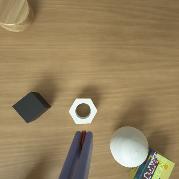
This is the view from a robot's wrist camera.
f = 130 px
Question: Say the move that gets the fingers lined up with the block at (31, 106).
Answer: 83 millimetres to the left and 11 millimetres up

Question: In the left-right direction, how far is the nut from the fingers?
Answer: 14 millimetres to the left

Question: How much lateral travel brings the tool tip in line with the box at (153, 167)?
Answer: 95 millimetres to the right

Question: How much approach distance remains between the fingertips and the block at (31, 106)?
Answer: 45 millimetres

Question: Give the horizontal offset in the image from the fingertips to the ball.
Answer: 53 millimetres to the right

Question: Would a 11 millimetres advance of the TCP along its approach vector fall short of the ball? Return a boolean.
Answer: true

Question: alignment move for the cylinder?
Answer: 126 millimetres to the left and 137 millimetres up

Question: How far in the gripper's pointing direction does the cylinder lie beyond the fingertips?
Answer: 106 millimetres

